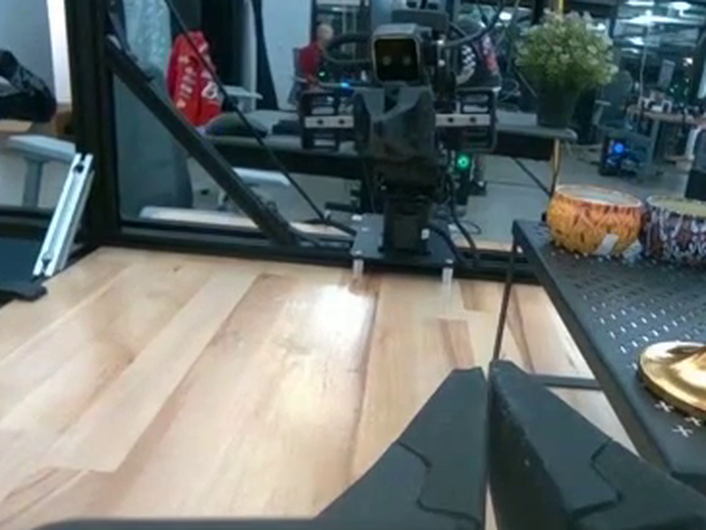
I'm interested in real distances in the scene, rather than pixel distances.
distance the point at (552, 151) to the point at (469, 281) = 24.1 in
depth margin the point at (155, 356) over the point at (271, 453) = 4.8 in
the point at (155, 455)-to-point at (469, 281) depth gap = 13.5 in
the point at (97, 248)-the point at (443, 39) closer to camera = the point at (443, 39)
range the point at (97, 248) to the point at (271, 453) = 18.6 in
